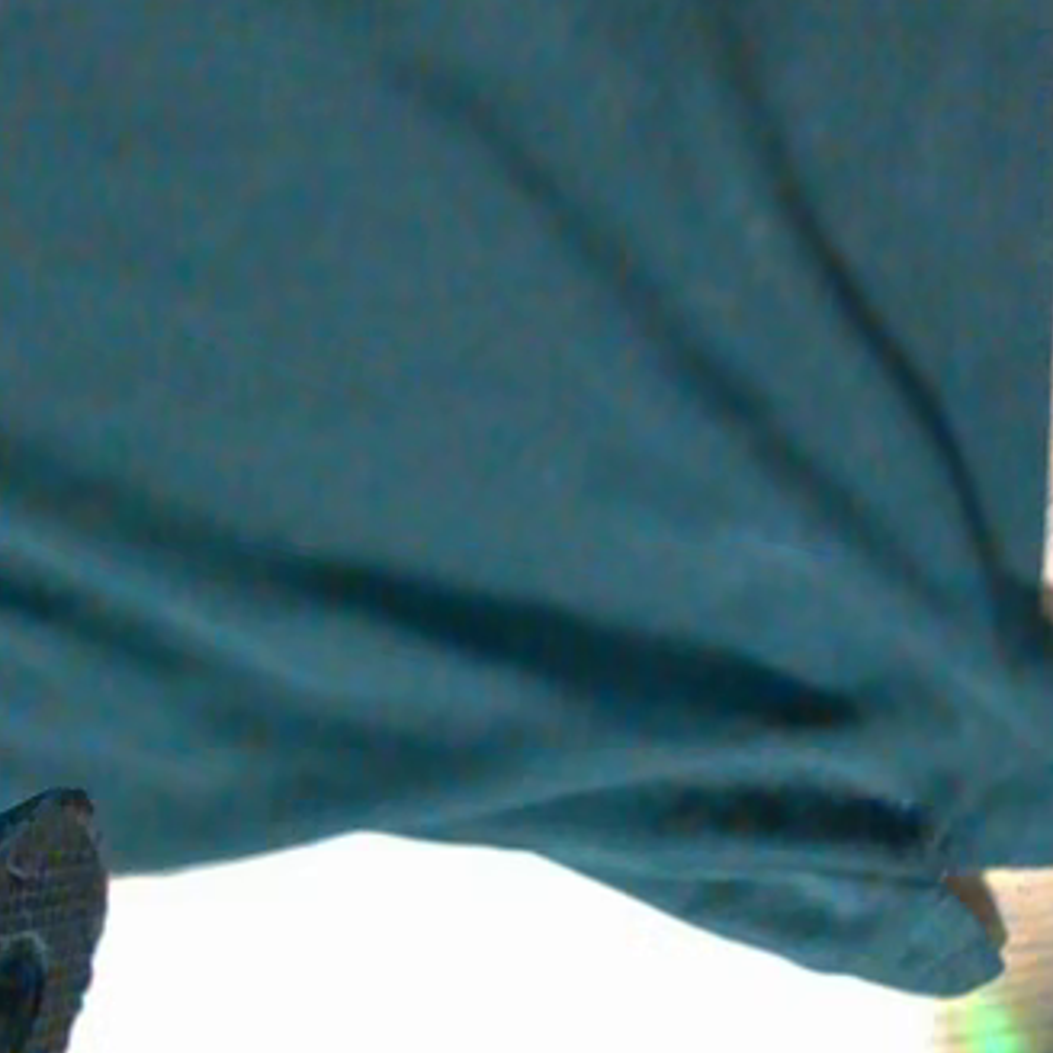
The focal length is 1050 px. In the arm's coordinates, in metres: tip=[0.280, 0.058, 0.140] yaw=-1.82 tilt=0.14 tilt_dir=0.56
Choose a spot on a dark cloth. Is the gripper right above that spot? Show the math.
Dark cloth: pixel (329, 338)
Where the gripper would land: (688, 436)
Gap right in the picture ≈ -0.084 m
Gap up in the picture ≈ 0.020 m
Picture right, in the arm's axes = (cos(yaw), sin(yaw)) = (cos(-1.82), sin(-1.82)) = (-0.247, -0.969)
Picture up, in the arm's axes = (-sin(yaw), cos(yaw)) = (0.969, -0.247)
Move = gap right * picture right + gap up * picture up = -0.084 * (-0.247, -0.969) + 0.020 * (0.969, -0.247) = (0.040, 0.076) m
Goal = tip + move = (0.280, 0.058) + (0.040, 0.076) = (0.320, 0.134) m
Length of the move = sqrt(0.040^2 + 0.076^2) = 0.086 m
Lined up (within 0.02 m)? 0.086 >= 0.02, so no
